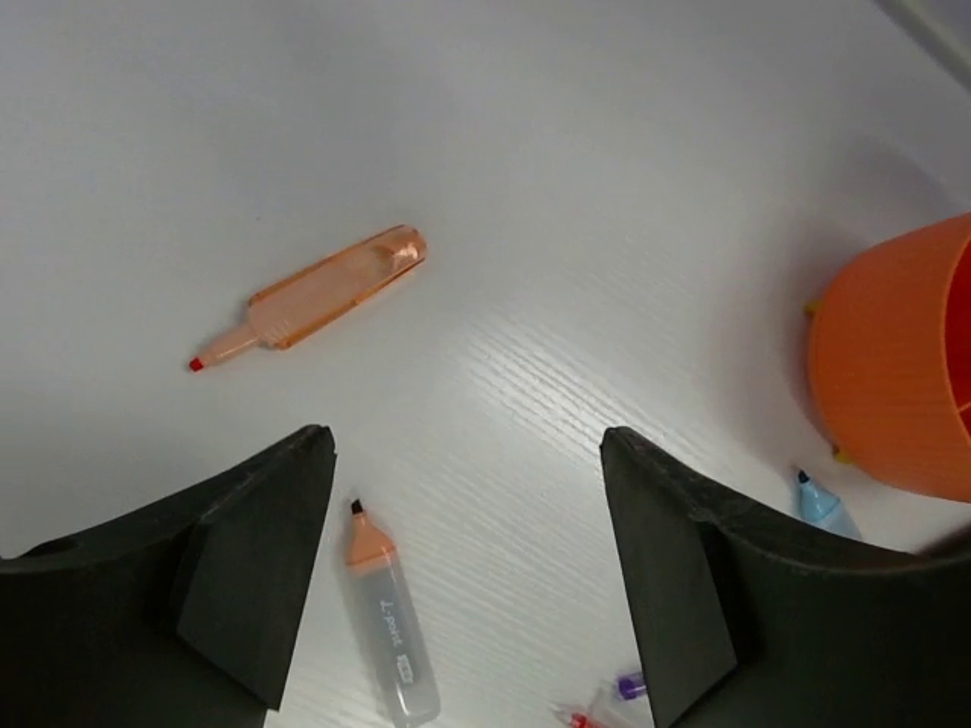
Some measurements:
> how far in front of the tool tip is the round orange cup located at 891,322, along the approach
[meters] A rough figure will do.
Approximately 0.11 m.
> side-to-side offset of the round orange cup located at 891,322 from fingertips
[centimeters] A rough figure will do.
Right 19 cm.
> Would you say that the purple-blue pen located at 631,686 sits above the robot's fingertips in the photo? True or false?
False.
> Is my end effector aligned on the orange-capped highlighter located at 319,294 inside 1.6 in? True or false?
False.
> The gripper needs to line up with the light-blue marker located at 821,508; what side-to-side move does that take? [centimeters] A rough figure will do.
Right 19 cm.
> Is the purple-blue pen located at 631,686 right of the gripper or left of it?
Right.
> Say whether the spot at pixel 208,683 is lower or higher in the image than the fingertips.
Lower.
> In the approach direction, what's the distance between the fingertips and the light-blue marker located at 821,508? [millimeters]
Approximately 64 mm.
